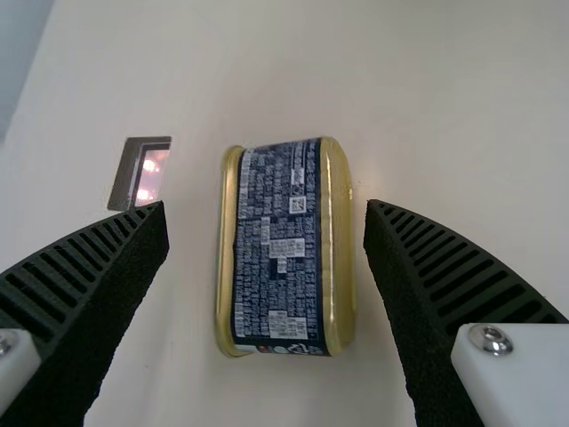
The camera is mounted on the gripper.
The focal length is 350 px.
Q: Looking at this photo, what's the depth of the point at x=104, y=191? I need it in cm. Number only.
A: 28.6
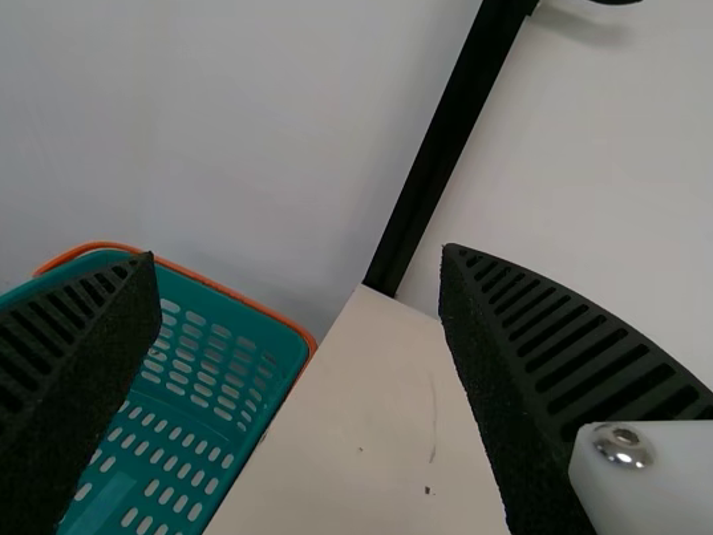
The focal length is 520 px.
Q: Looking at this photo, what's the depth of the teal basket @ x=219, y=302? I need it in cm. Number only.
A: 57.7
